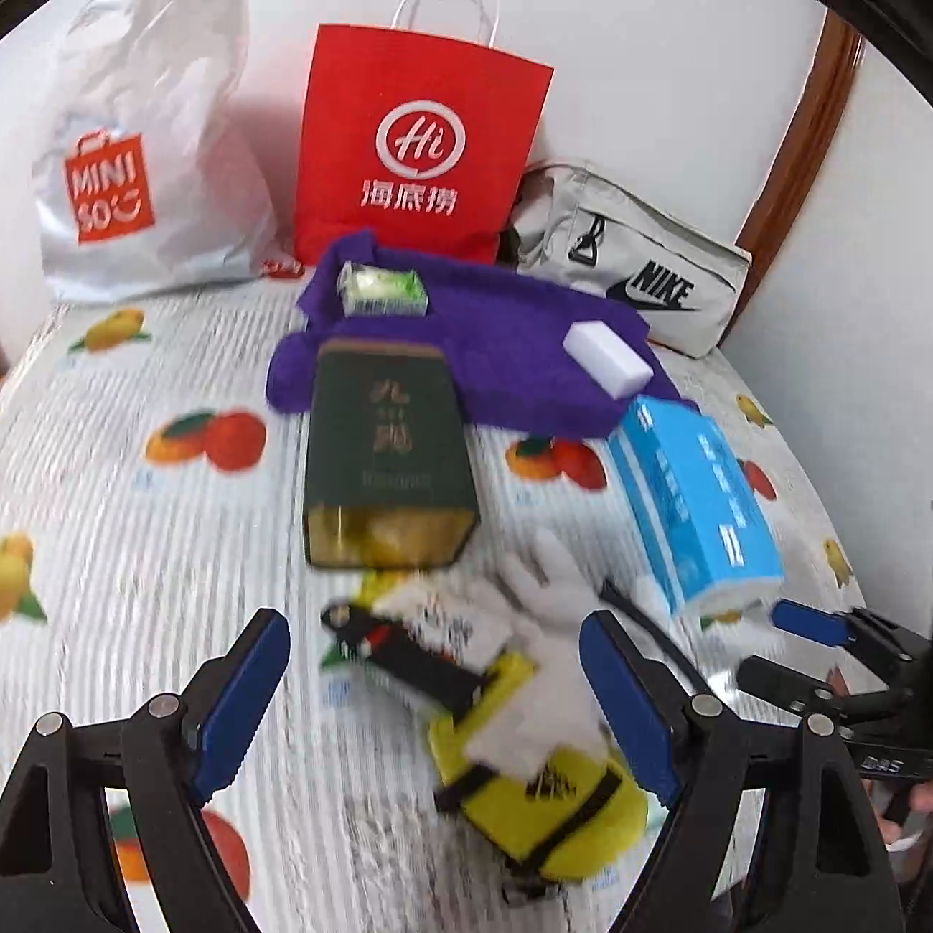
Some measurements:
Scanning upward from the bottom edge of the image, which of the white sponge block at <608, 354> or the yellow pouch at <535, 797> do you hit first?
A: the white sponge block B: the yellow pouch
B
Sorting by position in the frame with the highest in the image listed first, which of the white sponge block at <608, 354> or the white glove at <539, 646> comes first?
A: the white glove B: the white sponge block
B
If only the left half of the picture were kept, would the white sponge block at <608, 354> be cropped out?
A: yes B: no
A
